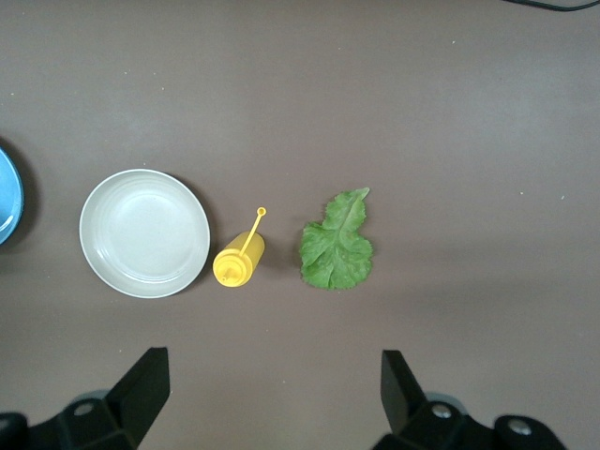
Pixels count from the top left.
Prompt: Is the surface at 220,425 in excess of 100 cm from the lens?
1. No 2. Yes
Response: 1. No

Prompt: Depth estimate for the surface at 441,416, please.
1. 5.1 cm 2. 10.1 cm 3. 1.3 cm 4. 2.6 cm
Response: 2. 10.1 cm

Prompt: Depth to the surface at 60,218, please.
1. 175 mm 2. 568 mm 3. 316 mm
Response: 2. 568 mm

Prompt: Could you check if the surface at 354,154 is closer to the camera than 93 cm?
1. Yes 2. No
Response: 1. Yes

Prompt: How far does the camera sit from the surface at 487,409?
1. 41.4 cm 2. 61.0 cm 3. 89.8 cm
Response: 2. 61.0 cm

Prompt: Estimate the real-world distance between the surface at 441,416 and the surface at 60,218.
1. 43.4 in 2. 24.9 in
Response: 2. 24.9 in

